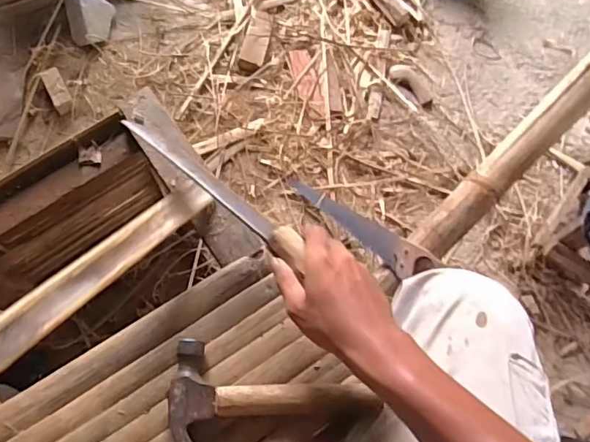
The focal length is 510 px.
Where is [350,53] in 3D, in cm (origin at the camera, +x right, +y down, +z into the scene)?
(14.0, -43.0, 128.4)

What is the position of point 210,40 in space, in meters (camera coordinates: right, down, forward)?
(-0.216, -0.465, 1.242)

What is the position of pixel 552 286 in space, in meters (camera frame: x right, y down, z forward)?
(0.510, 0.124, 1.129)

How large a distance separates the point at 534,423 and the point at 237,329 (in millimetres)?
290

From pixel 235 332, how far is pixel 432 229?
547 mm

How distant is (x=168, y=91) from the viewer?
1.189 metres

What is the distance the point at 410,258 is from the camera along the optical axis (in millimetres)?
987

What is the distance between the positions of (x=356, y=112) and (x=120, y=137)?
70.0cm

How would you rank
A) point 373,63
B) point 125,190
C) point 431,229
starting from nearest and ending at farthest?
point 125,190 < point 431,229 < point 373,63

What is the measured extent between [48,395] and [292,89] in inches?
35.28

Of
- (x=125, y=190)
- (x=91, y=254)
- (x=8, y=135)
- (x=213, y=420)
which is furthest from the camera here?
(x=8, y=135)

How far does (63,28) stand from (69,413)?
3.320 ft

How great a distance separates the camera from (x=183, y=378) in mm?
534

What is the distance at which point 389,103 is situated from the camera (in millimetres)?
1266

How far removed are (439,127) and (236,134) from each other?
492mm

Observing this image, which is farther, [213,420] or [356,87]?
[356,87]

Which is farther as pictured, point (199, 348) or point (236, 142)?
point (236, 142)

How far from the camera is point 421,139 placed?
125.0 cm

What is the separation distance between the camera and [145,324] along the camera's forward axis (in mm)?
577

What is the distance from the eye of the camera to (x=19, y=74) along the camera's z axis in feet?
3.744

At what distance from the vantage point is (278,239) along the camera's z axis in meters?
0.529

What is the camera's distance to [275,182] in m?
1.148

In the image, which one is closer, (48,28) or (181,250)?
(181,250)
